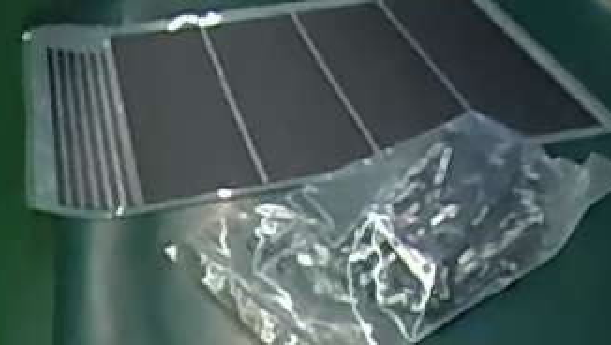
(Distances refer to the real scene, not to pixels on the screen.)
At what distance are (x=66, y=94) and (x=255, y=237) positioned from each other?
0.598ft

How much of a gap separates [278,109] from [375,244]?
0.910 ft

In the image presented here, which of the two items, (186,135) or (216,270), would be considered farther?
(186,135)

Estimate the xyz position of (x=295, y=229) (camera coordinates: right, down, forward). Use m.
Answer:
(-0.005, 0.026, 0.485)

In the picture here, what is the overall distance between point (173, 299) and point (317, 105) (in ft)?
0.894

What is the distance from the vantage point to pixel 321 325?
0.426 metres

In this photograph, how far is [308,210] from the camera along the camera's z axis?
498 millimetres

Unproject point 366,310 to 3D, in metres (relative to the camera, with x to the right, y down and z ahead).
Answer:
(0.025, 0.057, 0.429)

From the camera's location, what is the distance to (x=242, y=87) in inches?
27.90

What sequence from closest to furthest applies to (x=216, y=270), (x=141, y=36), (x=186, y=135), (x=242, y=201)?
(x=216, y=270)
(x=242, y=201)
(x=141, y=36)
(x=186, y=135)

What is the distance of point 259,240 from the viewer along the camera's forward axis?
483mm

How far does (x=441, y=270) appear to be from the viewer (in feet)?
1.425

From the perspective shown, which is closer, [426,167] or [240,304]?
[240,304]

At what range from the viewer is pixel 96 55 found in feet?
2.158

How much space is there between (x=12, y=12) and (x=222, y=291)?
0.549 meters

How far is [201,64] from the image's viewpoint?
27.30 inches

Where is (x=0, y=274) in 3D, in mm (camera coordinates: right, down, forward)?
(-137, 46, 482)

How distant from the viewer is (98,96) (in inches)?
24.08

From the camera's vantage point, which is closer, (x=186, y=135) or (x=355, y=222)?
(x=355, y=222)

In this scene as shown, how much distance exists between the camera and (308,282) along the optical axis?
1.477ft

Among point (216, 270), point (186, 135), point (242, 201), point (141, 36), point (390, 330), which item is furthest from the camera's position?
point (186, 135)

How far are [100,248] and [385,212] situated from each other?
0.429 feet

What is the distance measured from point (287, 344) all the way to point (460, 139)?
16.8 centimetres
